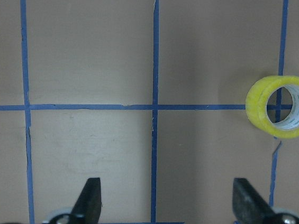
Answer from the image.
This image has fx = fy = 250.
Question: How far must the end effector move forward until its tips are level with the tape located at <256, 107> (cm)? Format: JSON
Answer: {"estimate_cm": 28.2}

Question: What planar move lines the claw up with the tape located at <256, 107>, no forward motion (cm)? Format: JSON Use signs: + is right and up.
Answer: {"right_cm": 18.2, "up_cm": 1.0}

